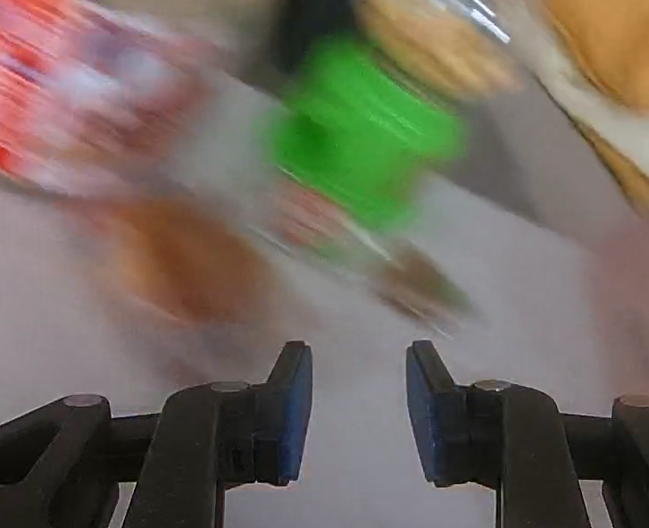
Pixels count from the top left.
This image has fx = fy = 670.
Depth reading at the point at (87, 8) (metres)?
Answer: 0.166 meters
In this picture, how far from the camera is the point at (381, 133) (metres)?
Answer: 0.278 meters
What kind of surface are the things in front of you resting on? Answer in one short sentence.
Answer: They are on a pale, whitish-grey flat surface.
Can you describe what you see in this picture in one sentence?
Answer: A blurry view past two black gripper jaws shows a bright green object, a brown item, a red and white package and other things on a pale surface.
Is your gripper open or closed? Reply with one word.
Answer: Open
